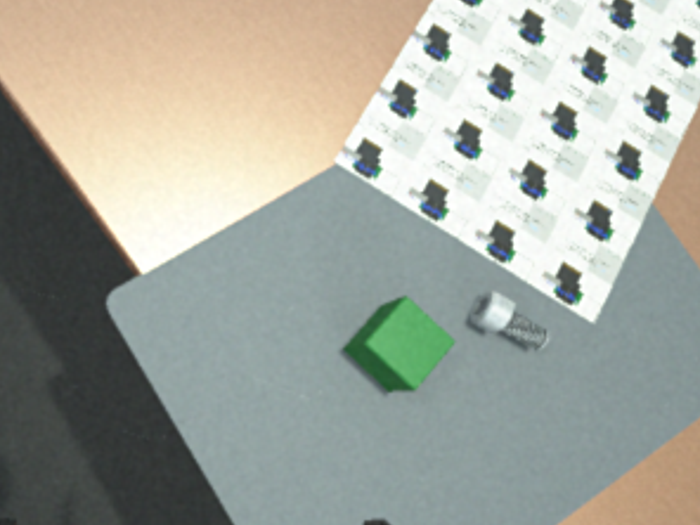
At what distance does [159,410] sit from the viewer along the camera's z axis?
117.2 cm

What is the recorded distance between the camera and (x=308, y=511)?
383mm

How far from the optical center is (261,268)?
407 millimetres

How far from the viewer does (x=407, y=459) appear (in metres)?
0.412

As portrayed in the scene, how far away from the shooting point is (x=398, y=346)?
0.384 m

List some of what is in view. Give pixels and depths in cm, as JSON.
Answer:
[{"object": "bolt", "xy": [502, 318], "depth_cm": 43.0}, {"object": "cube", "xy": [400, 346], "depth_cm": 38.4}]

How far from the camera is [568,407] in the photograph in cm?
45.9

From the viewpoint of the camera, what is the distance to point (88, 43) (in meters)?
0.403

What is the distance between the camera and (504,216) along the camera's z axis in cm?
47.6
